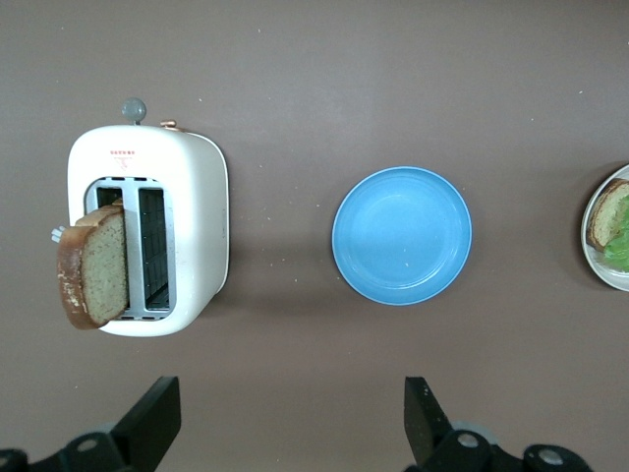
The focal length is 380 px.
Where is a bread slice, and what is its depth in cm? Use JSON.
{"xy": [92, 246], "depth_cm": 33.3}
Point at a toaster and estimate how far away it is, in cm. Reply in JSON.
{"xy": [167, 171], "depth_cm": 37.7}
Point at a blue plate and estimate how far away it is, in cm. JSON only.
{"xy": [403, 223], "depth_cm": 55.0}
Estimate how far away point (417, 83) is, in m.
0.52
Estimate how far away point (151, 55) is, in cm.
50.7
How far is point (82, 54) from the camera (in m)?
0.50
